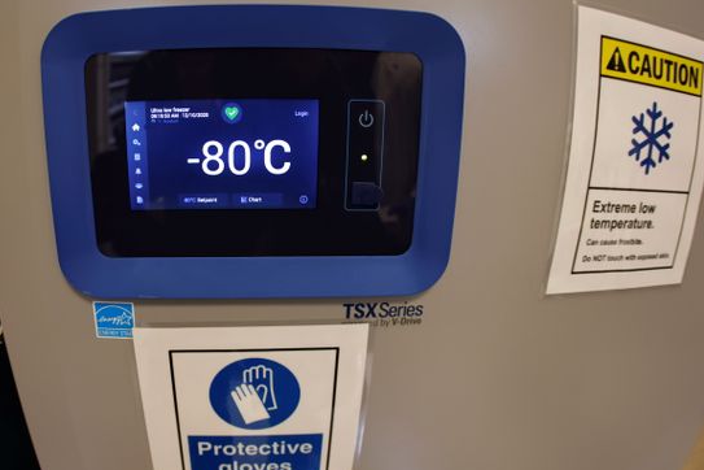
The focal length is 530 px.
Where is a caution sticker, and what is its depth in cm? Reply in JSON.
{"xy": [632, 155], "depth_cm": 38.1}
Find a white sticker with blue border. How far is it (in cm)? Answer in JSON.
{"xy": [252, 422], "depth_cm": 40.8}
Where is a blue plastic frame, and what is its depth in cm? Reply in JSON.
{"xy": [250, 33], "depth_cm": 34.0}
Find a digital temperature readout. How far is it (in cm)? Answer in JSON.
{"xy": [222, 153], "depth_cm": 35.1}
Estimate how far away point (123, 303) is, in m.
0.378
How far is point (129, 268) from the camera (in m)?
0.369
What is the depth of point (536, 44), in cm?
35.2
